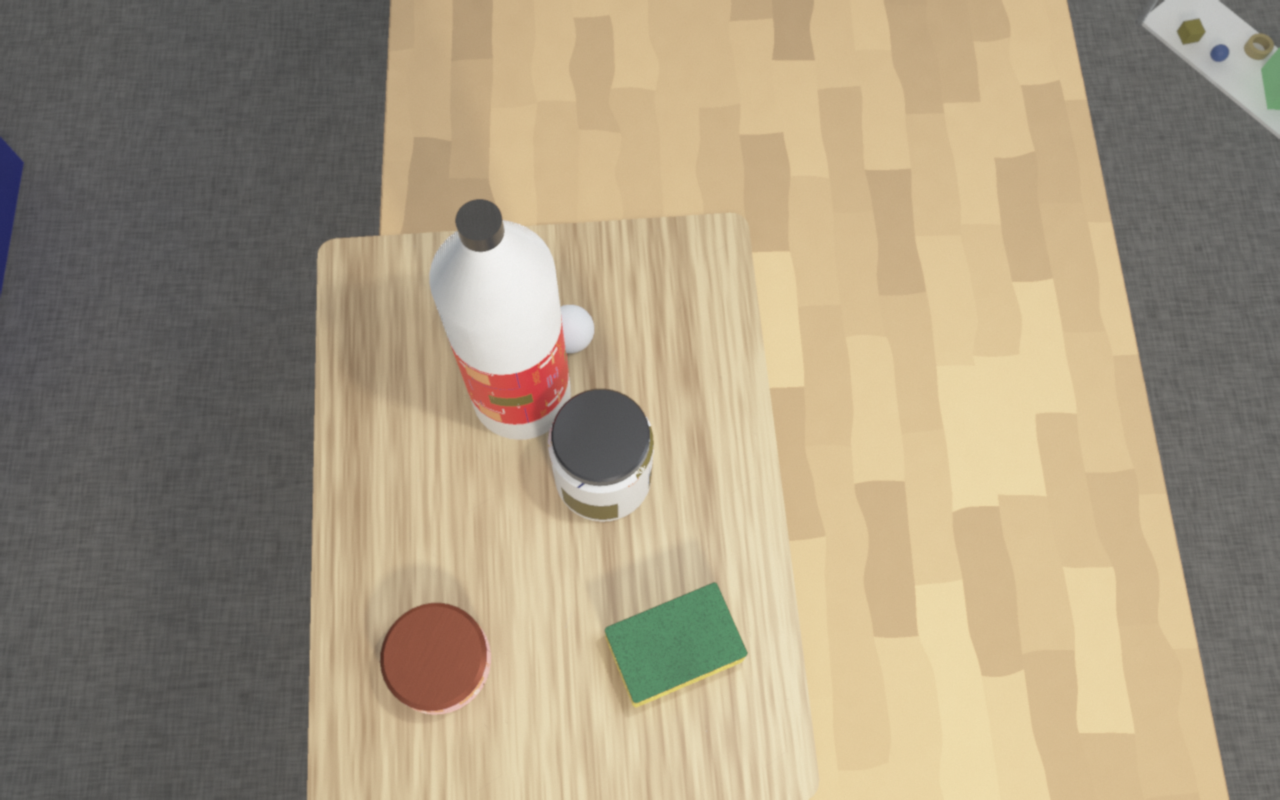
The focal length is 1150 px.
Where along the depth axis is the ball at pixel [576, 328], counting from the camera in centimeters? A rough figure will do.
The ball at pixel [576, 328] appears at a camera distance of 100 centimetres.
Is the can at pixel [435, 658] more remote from the camera than the spot at pixel [299, 660]? True or false?
False
how far between the ball at pixel [576, 328] and the jar at pixel [601, 454]
[centimeters] A rough figure will do.
The estimated distance from the jar at pixel [601, 454] to the ball at pixel [576, 328] is 16 centimetres.
does the jar at pixel [601, 454] sit further than 50 centimetres away from the lens
True or false?
True
What's the z-distance of the bottle at pixel [503, 320] from the camera in centimeters? A rough figure will do.
The range from the camera to the bottle at pixel [503, 320] is 78 centimetres.
Compute the depth of the spot at pixel [685, 617] in camera coordinates. [centimeters] A rough figure will do.
From the look of it, the spot at pixel [685, 617] is 92 centimetres from the camera.
Distance of the spot at pixel [408, 673] from the lens in centimeters? A rough figure will do.
Looking through the camera, the spot at pixel [408, 673] is about 90 centimetres away.
Is the spot at pixel [659, 338] more distant from the camera than 50 centimetres? True or false?
True
